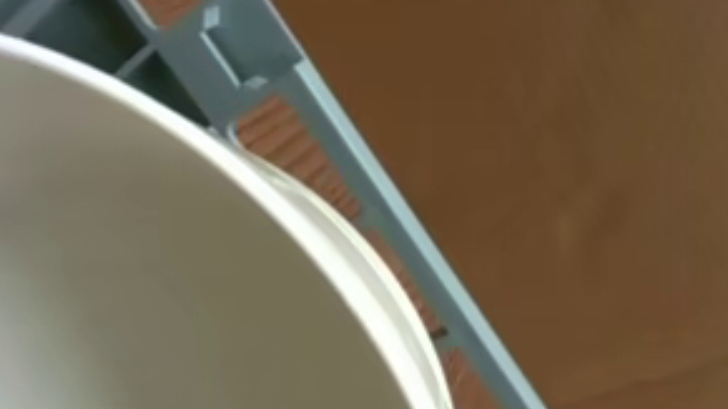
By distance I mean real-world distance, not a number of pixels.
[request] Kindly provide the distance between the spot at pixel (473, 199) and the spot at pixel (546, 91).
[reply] 7.4 centimetres
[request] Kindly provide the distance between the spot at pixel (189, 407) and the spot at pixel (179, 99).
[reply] 16.7 centimetres
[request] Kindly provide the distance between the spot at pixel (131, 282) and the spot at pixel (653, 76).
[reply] 31.7 centimetres
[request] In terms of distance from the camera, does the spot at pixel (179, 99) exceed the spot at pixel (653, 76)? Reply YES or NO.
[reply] NO
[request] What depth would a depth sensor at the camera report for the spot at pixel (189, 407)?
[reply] 13.8 centimetres
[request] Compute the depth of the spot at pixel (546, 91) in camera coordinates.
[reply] 41.0 centimetres
